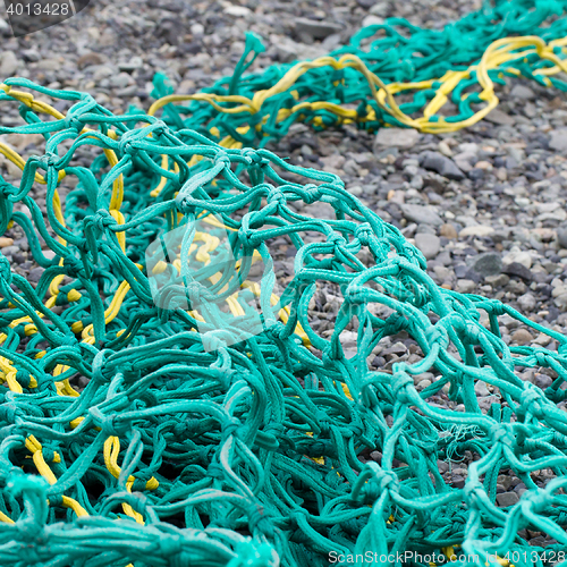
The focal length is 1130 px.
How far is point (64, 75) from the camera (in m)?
1.300
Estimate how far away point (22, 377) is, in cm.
80.3
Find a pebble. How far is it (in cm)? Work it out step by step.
Pixel: (396, 138)
Edges: (374, 141), (420, 136)
Size in the image = sqrt((420 - 374)^2 + (141 - 136)^2) = 46 px
Actual size: about 4.9 cm
Distance from the camera = focal length * actual size / size in the image = 1130 * 4.9 / 46 = 120.4 cm
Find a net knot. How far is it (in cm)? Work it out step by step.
Pixel: (375, 482)
Edges: (353, 490), (397, 475)
Size in the image = sqrt((397 - 353)^2 + (490 - 475)^2) = 46 px
Actual size: about 2.8 cm
Distance from the camera = focal length * actual size / size in the image = 1130 * 2.8 / 46 = 68.8 cm
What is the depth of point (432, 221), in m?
1.090
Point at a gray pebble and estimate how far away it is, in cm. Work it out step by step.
Pixel: (442, 166)
Edges: (424, 157), (464, 177)
Size in the image = sqrt((464 - 424)^2 + (177 - 157)^2) = 45 px
Actual size: about 4.6 cm
Distance from the camera = focal length * actual size / size in the image = 1130 * 4.6 / 45 = 115.5 cm
